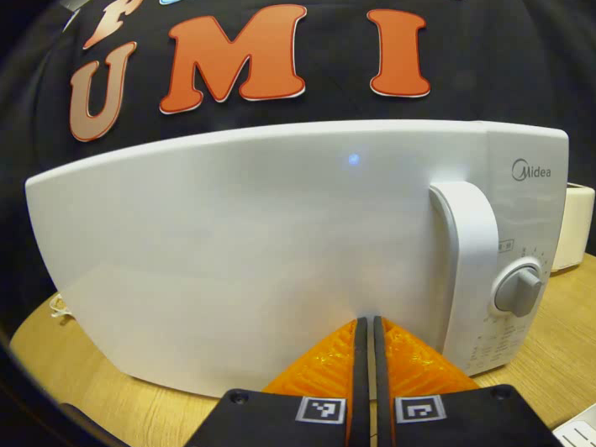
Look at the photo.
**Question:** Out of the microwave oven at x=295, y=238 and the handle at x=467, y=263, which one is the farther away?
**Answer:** The microwave oven sits farther back.

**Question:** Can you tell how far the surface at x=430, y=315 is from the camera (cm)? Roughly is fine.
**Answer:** Somewhere near 14 centimetres.

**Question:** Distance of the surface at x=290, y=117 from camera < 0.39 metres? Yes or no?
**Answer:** no

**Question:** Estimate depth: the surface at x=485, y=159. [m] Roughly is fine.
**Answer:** The camera is 0.11 metres from the surface at x=485, y=159.

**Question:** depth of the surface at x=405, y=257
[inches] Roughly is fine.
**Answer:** Close to 5 inches.

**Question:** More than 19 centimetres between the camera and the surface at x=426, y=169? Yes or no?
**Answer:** no

